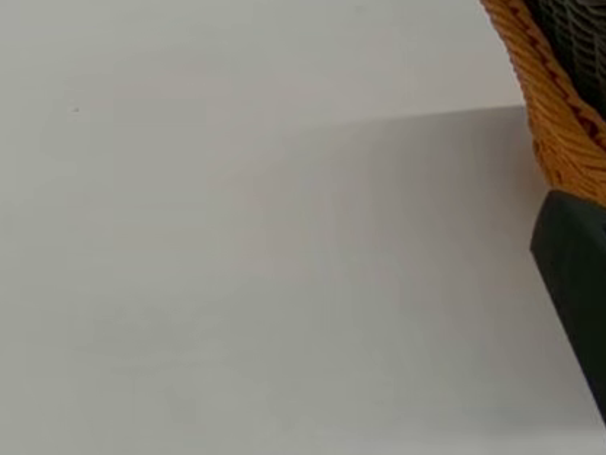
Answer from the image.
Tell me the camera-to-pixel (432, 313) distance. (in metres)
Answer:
0.412 metres
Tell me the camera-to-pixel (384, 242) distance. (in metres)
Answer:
0.447 metres
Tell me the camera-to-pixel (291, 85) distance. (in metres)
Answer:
0.552 metres
